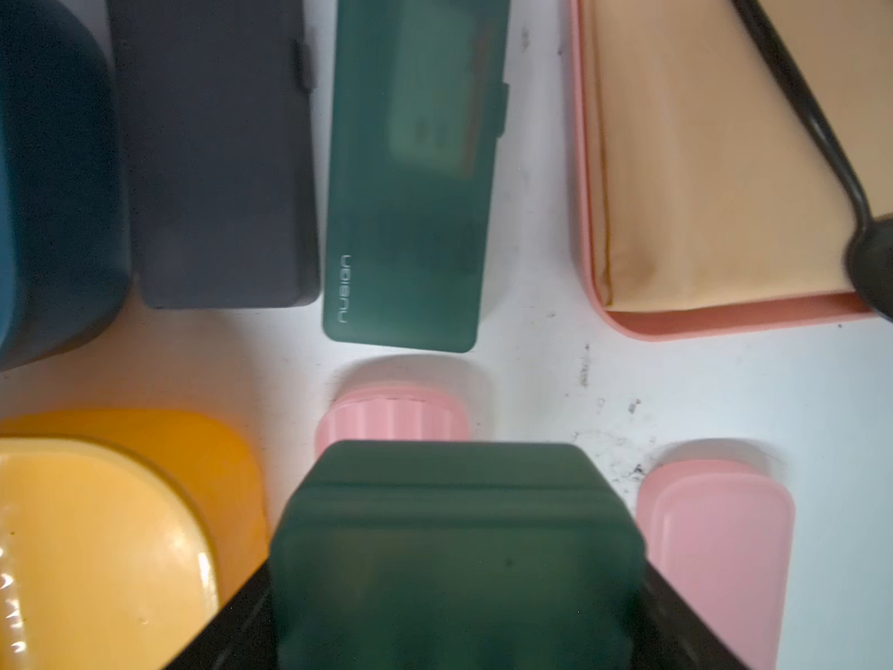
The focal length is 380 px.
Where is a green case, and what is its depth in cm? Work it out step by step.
Pixel: (421, 94)
Edge pixels: (330, 168), (492, 176)
Apparent size = sqrt((492 - 330)^2 + (176 - 168)^2) = 162 px
Real size: about 6.7 cm
Depth = focal length * real size / apparent size = 380 * 6.7 / 162 = 15.7 cm
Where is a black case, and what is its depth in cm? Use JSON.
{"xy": [212, 71], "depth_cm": 14.8}
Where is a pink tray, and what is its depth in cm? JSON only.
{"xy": [786, 312], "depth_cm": 18.3}
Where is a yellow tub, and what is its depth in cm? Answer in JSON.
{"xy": [90, 526], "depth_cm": 19.0}
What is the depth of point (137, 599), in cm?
19.6
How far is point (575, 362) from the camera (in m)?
0.194
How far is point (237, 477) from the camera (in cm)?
17.1
